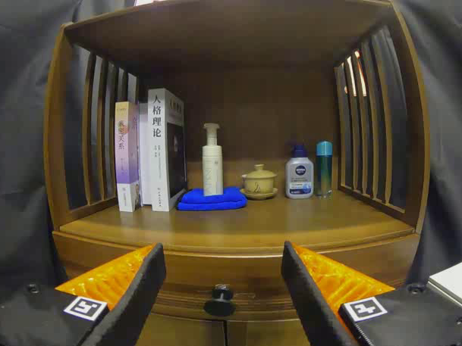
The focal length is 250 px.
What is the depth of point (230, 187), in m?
0.615
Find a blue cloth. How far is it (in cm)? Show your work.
Pixel: (195, 202)
Endpoints: (179, 200), (245, 197)
Size in the image = √((245 - 179)² + (200 - 197)²) = 66 px
True size ≈ 12.7 cm
Distance from the camera = focal length · true size / size in the image = 250 · 12.7 / 66 = 48.1 cm
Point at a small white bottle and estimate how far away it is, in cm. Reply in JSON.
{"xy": [300, 168], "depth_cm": 52.4}
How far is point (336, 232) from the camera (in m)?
0.301
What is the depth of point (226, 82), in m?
0.642
